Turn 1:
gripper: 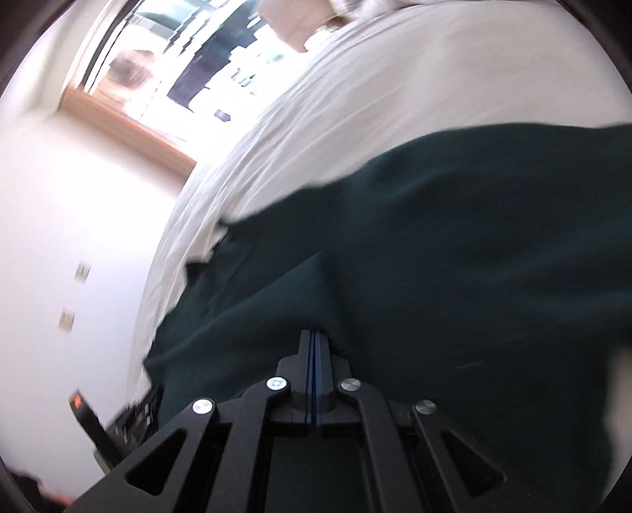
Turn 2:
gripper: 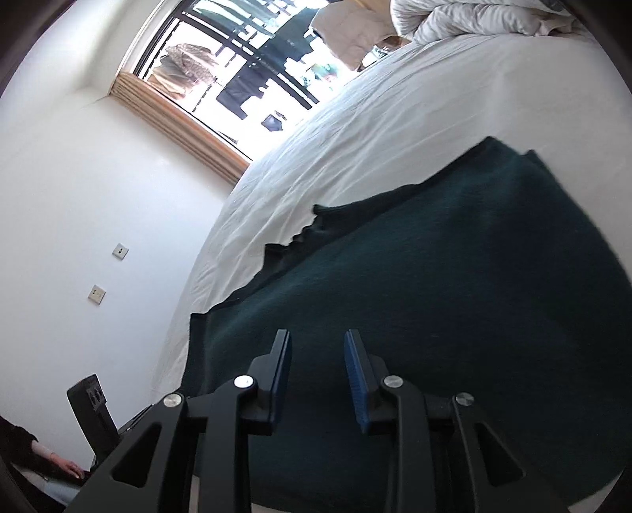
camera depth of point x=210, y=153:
197 cm
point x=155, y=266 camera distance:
130 cm
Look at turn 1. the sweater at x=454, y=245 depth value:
12 cm
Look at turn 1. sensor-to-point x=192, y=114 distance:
225 cm
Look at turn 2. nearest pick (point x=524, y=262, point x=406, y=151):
Point x=524, y=262
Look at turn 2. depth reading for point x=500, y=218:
12 cm
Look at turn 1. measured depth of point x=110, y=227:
122 cm
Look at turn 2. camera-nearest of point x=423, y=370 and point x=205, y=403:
Point x=205, y=403
